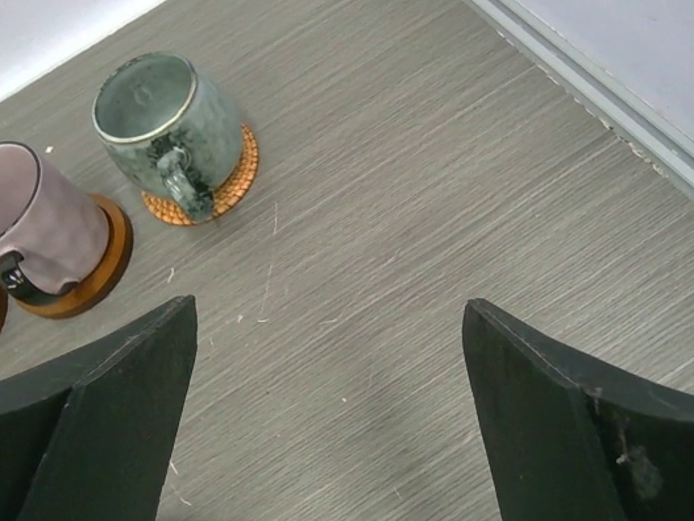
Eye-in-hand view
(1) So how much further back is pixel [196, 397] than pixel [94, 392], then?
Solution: 264 millimetres
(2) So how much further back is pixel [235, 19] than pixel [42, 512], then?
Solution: 429 millimetres
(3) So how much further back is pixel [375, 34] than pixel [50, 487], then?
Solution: 377 millimetres
